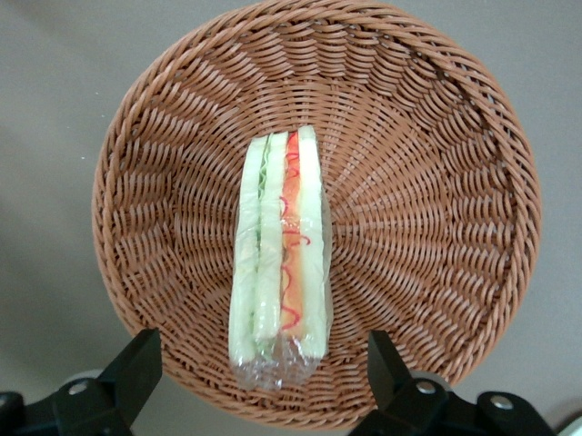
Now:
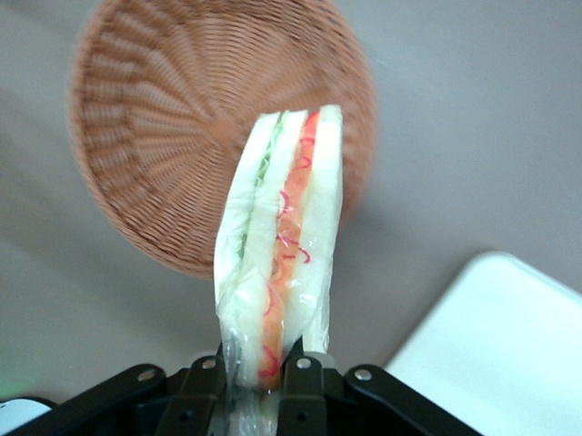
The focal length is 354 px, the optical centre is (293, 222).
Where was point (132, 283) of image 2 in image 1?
hidden
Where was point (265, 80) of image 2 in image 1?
[370, 171]
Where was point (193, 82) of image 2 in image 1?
hidden
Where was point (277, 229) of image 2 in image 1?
moved
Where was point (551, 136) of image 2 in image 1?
out of view
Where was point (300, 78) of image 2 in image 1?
[418, 177]
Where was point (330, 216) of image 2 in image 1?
moved
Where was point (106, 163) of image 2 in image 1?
[134, 250]
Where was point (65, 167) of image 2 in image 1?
[61, 234]
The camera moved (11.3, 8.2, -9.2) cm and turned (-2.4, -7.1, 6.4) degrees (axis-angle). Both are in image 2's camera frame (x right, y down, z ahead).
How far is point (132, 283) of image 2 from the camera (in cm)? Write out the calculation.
Same point in image 1: hidden, so can't triangulate
Depth by eye: about 44.5 cm
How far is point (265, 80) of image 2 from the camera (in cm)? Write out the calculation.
Same point in image 1: (370, 171)
Lens distortion: small
Without the rotation = (370, 171) rotated by (2.4, 7.1, -6.4) degrees = (411, 143)
Parallax in x = 411 - 265 = 146 px
Pixels from centre = 411 - 293 = 118 px
Depth = (focal length * move right - pixels from centre * move ahead) / parallax = (354 * 11.3 - 118 * (-9.2)) / 146 = (4000.2 - (-1085.6)) / 146 = 5085.8 / 146 = 34.8 cm
